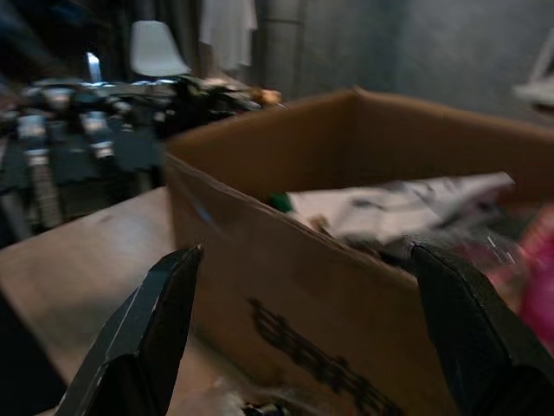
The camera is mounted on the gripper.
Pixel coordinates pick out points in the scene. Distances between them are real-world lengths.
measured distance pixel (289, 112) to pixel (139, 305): 13.6in.
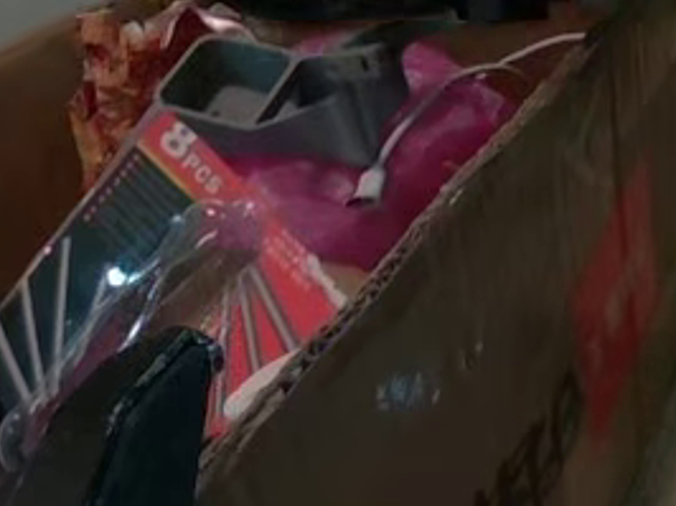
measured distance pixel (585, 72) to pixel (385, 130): 3.2in.
